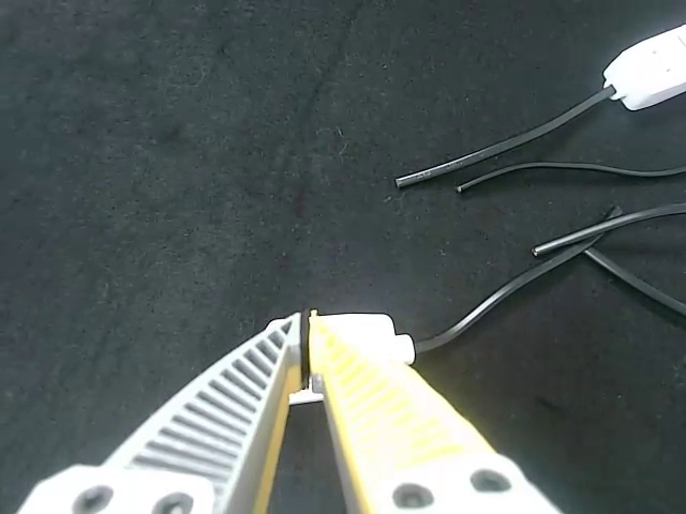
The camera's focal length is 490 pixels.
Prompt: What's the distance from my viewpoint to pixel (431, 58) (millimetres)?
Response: Around 247 millimetres.

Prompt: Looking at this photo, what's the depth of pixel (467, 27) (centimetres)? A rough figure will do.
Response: Estimated at 26 centimetres.

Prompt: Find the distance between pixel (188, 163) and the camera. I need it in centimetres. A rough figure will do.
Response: 21 centimetres, roughly.

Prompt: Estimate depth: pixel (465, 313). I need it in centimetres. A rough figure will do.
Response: Somewhere near 21 centimetres.

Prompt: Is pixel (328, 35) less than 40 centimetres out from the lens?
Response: Yes

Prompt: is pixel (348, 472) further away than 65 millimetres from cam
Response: Yes

